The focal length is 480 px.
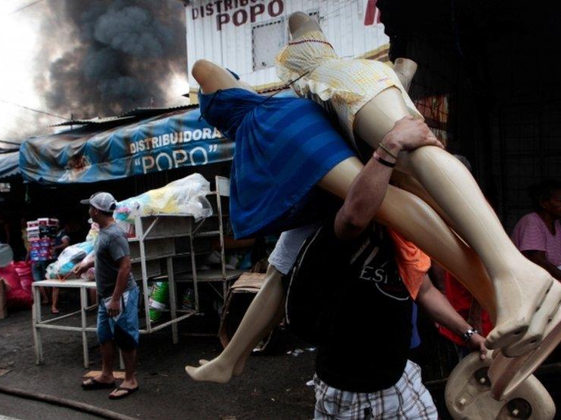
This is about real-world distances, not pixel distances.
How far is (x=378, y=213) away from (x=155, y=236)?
4541 mm

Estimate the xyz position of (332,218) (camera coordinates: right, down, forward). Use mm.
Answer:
(168, 27, 1562)

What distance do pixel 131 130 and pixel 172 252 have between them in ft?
8.65

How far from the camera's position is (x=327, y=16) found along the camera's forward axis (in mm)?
8827

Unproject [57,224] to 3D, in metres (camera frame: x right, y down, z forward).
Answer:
(-4.40, 0.29, 9.41)

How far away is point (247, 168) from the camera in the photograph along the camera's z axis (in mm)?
1537

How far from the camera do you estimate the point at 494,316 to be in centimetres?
126

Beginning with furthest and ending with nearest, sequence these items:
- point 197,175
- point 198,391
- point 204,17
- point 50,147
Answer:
point 204,17
point 50,147
point 197,175
point 198,391

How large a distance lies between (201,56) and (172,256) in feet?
17.7

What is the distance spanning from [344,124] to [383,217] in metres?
0.30

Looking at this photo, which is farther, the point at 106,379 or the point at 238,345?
the point at 106,379

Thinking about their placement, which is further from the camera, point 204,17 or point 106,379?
point 204,17

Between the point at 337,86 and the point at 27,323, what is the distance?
829cm

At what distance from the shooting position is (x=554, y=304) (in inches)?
44.9

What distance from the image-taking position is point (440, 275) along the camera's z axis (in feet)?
10.9

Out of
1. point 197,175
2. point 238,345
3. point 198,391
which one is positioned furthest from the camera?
point 197,175

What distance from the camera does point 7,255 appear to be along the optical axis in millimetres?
8075

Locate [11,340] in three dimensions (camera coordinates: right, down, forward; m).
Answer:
(-3.95, 1.91, 6.99)

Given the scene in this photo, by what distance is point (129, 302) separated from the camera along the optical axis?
15.5 ft

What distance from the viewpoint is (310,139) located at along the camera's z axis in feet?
4.62

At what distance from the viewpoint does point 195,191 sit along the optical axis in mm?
6171

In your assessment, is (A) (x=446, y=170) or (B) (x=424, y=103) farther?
(B) (x=424, y=103)

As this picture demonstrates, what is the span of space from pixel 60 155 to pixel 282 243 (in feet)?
24.7
